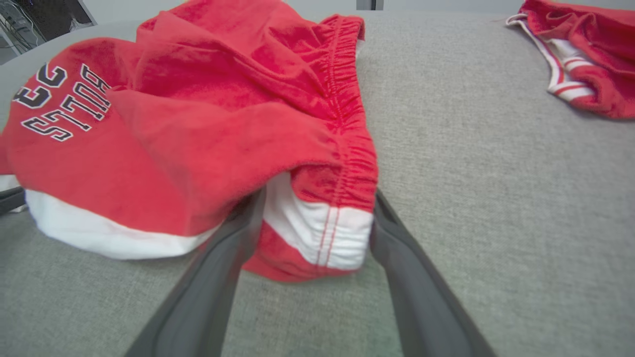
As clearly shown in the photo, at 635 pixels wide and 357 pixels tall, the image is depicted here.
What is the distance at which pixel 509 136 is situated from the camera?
141mm

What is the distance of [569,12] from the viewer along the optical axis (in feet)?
0.615

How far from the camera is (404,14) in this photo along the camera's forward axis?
0.288 m

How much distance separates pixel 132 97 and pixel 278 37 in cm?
9.3

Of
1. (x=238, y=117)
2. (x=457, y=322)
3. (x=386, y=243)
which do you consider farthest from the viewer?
(x=238, y=117)

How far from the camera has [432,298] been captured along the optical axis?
6.0 centimetres

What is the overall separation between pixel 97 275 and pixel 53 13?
225.3 cm

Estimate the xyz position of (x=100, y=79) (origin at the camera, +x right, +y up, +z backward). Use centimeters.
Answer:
(-15.3, 6.8, -16.6)

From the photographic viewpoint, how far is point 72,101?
0.497ft

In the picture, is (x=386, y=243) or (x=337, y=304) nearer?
(x=386, y=243)

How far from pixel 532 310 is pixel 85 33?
618 millimetres

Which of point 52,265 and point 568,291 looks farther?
point 52,265

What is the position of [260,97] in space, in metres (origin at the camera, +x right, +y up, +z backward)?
(-0.034, 0.047, -0.148)

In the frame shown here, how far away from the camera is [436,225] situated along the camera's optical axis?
11.4 cm

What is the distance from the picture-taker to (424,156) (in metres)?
0.137

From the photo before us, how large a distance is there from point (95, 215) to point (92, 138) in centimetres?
6.9

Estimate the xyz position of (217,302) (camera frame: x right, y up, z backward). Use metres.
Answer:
(-0.025, -0.032, -0.060)

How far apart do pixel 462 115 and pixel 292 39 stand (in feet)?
0.403

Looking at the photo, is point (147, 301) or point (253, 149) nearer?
point (253, 149)

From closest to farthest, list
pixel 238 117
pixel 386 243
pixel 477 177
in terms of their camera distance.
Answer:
pixel 386 243
pixel 238 117
pixel 477 177

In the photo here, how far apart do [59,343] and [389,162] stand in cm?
18.7

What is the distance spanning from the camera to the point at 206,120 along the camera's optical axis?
0.331ft

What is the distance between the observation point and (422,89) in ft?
0.574
